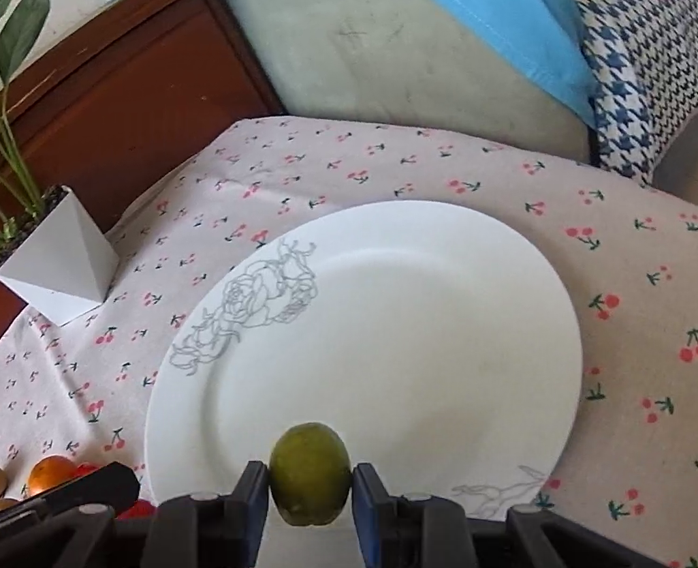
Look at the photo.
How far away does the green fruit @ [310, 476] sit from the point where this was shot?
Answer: approx. 13 cm
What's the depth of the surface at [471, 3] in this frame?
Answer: approx. 27 cm
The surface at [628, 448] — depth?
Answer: approx. 16 cm
